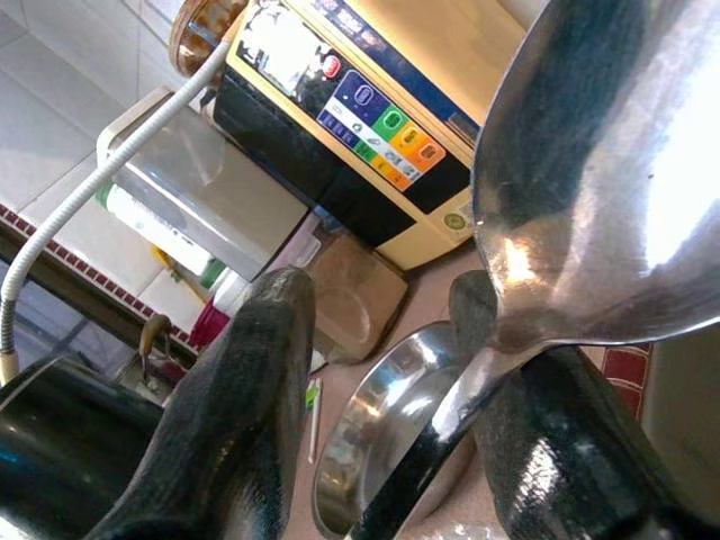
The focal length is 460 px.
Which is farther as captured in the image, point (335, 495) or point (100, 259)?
point (100, 259)

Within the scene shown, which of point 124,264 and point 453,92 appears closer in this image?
point 453,92

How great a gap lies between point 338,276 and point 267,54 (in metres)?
0.217

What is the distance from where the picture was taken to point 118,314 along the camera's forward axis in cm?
80.3

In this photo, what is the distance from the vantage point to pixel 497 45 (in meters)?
0.345

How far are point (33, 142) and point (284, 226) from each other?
62.4cm

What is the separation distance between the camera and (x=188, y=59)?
1.517 feet

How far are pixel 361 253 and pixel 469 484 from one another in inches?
10.98

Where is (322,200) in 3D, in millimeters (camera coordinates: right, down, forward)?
(-37, -69, 489)

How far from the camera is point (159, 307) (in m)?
0.820

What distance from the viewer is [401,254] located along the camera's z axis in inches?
19.20

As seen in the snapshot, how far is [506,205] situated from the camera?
0.286ft

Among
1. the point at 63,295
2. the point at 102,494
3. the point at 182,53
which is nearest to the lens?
the point at 102,494

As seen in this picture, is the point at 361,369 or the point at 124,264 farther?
the point at 124,264

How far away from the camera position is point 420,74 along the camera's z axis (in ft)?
1.044

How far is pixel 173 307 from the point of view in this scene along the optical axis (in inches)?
32.78

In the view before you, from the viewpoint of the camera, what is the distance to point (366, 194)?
0.437 m

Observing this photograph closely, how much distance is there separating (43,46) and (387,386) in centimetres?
94.7

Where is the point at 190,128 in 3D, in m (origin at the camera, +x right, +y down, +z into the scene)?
(-0.177, -0.145, 0.479)

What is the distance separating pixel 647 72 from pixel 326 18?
0.299 metres

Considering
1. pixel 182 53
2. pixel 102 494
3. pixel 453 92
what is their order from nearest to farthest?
pixel 453 92
pixel 102 494
pixel 182 53

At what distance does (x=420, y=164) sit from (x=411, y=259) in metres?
0.136

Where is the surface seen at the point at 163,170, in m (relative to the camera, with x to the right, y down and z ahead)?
(-0.199, -0.097, 0.462)
